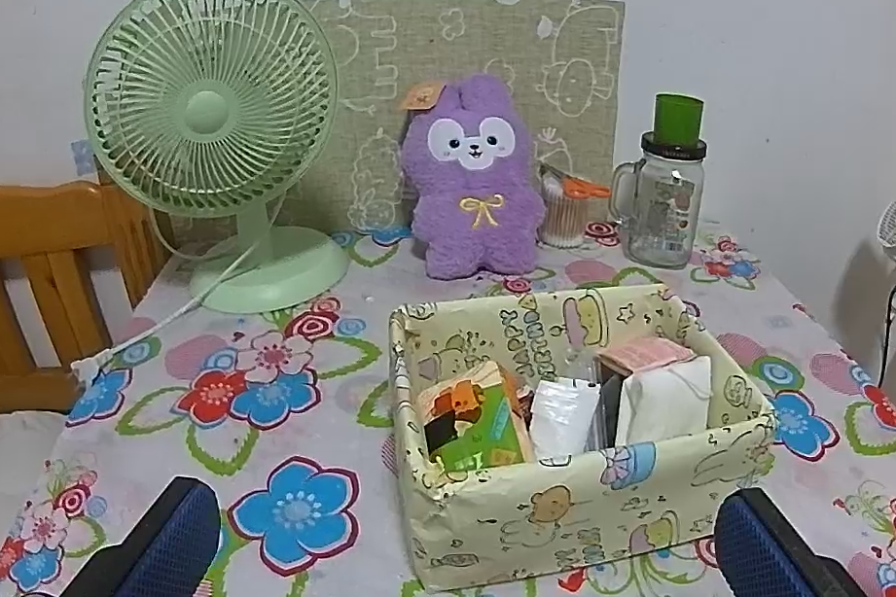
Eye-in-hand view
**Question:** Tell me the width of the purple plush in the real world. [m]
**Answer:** 0.124m.

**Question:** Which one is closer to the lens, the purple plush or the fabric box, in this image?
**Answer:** The fabric box.

